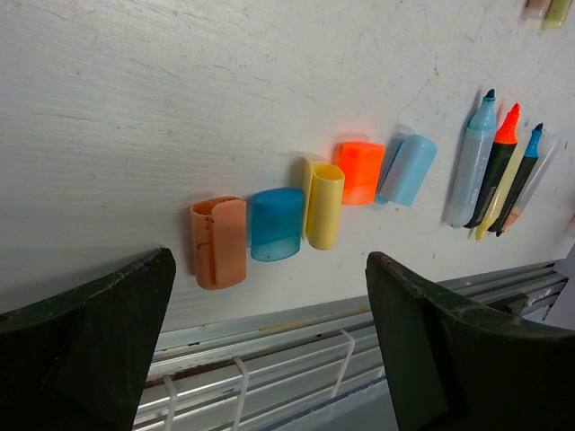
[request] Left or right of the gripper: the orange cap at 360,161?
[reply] Right.
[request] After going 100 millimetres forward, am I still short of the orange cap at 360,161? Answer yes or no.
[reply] No.
